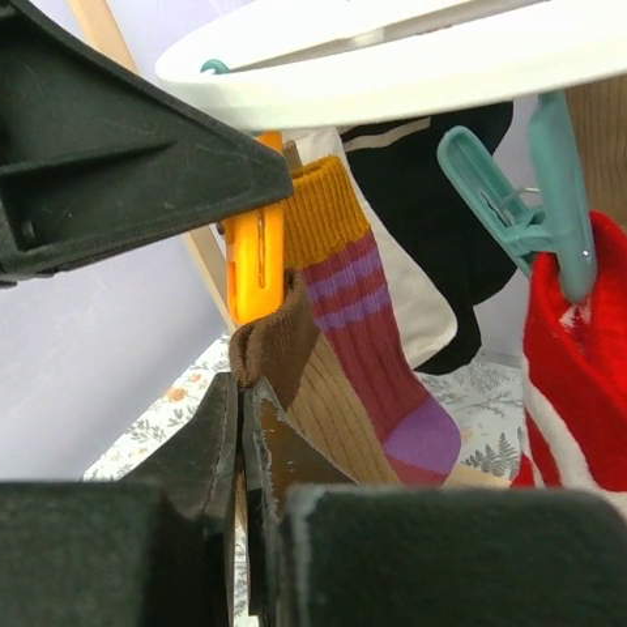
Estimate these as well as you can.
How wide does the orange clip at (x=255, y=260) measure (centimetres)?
1.7 cm.

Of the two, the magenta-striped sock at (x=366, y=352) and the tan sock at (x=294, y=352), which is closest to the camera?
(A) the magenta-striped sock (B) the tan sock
B

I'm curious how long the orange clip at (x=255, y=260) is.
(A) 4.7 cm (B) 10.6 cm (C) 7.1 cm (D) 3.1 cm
D

